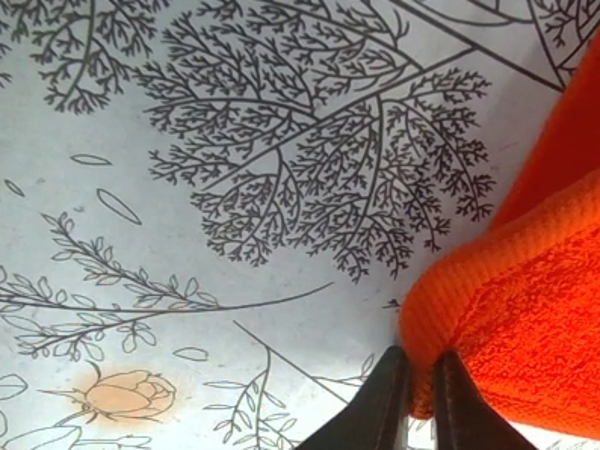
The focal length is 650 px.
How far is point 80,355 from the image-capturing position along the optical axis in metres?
0.146

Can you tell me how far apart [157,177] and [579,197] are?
7.4 centimetres

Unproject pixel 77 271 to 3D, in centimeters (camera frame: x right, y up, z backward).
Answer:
(-4.1, -0.9, -13.3)

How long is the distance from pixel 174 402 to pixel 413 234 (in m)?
0.071

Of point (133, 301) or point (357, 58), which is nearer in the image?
point (357, 58)

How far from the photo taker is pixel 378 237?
0.127 m

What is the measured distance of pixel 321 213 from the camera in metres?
0.124

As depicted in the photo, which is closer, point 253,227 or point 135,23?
point 135,23

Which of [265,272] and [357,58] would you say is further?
[265,272]

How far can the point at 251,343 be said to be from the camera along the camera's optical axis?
0.474 ft

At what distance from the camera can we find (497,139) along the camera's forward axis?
11.4 centimetres

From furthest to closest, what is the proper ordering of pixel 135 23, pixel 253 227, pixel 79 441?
pixel 79 441 > pixel 253 227 > pixel 135 23

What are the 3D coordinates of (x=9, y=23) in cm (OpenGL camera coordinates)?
(-4.0, 2.8, -10.5)

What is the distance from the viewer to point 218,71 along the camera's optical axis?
0.108 m

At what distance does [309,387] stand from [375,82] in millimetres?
77

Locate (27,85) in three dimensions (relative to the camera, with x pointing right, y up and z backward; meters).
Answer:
(-0.040, 0.021, -0.111)

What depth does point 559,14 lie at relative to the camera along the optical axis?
0.100m

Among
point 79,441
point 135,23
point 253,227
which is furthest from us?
point 79,441

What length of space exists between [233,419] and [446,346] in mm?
57

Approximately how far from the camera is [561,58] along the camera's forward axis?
0.104 meters

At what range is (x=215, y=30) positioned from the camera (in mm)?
104

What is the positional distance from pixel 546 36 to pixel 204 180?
0.063 metres
